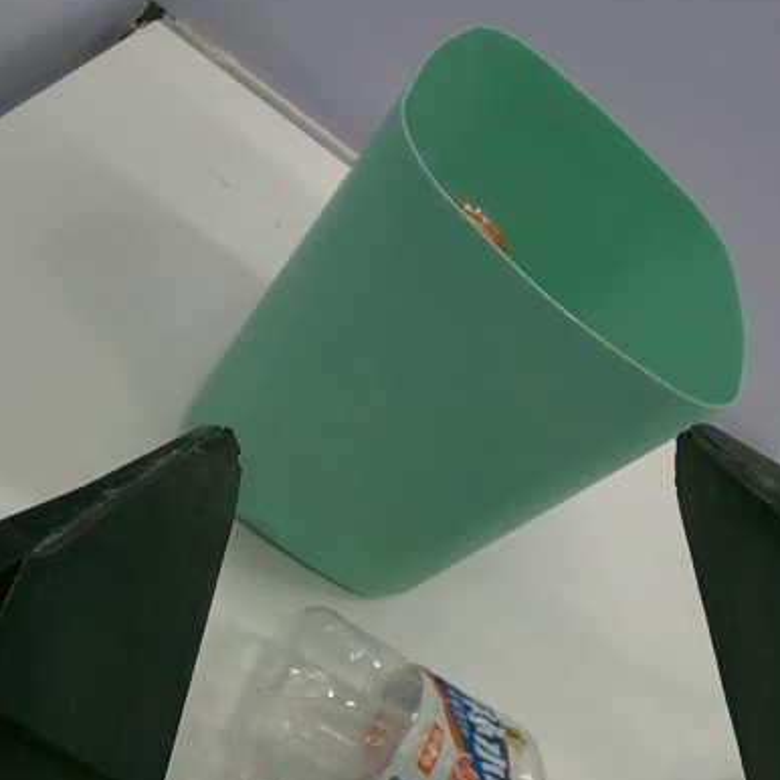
Camera view: the bottle at pixel x=354, y=736 left or right of the gripper?
left
how far in front of the tool tip is the bottle at pixel x=354, y=736, along the approach
Give it in centimetres. Number only.
1.4
